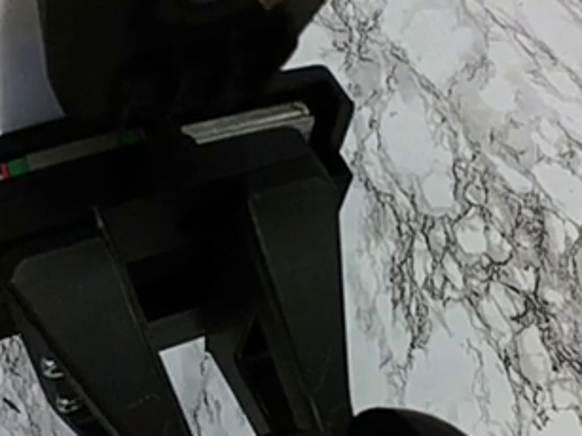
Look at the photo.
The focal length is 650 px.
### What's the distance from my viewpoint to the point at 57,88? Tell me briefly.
Looking through the camera, the point at 57,88 is about 8.6 cm away.

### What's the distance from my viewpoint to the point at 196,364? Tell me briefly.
Looking through the camera, the point at 196,364 is about 36.8 cm away.

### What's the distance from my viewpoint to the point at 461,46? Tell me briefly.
Looking through the camera, the point at 461,46 is about 55.3 cm away.

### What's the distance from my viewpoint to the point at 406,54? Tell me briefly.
Looking through the camera, the point at 406,54 is about 54.0 cm away.

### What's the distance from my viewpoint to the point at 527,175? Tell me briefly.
Looking through the camera, the point at 527,175 is about 47.1 cm away.

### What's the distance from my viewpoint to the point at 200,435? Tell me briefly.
Looking through the camera, the point at 200,435 is about 34.5 cm away.

